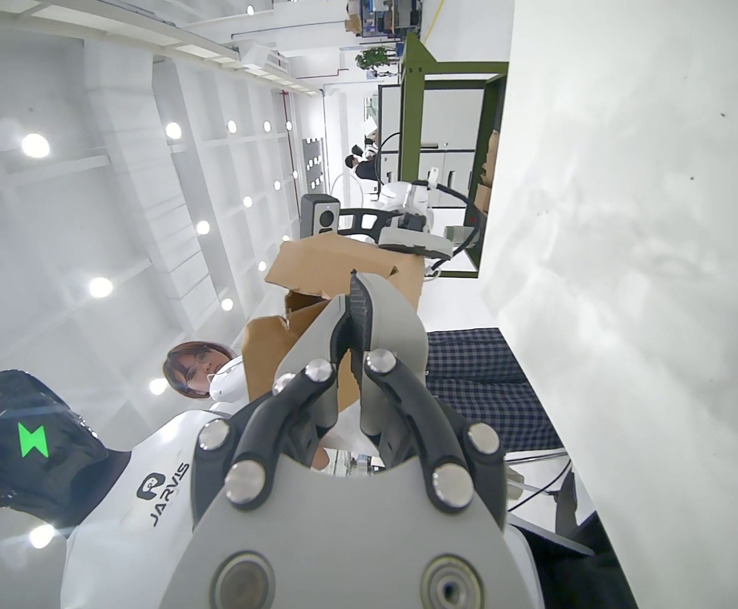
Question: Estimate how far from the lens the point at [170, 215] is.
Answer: The distance from the camera to the point at [170, 215] is 4.20 m.

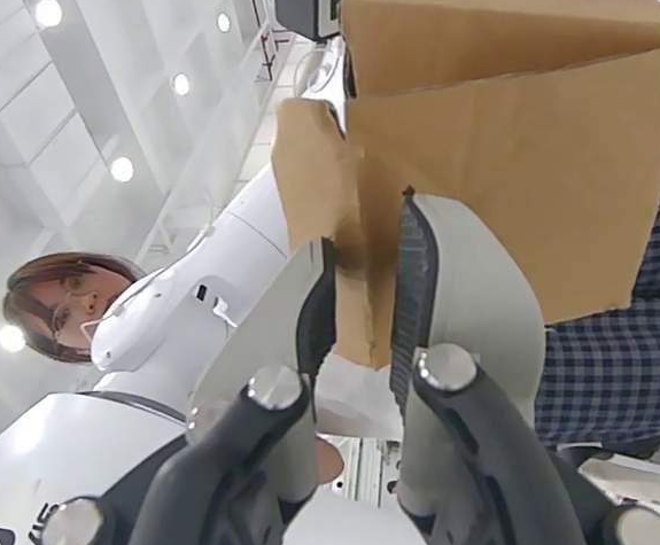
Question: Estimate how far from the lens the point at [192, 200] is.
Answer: The distance from the camera to the point at [192, 200] is 6.06 m.

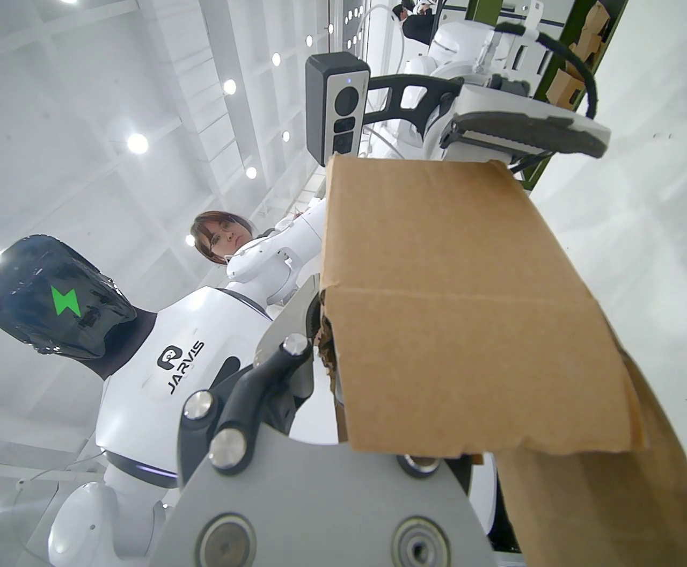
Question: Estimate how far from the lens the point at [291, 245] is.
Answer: The distance from the camera to the point at [291, 245] is 0.53 m.

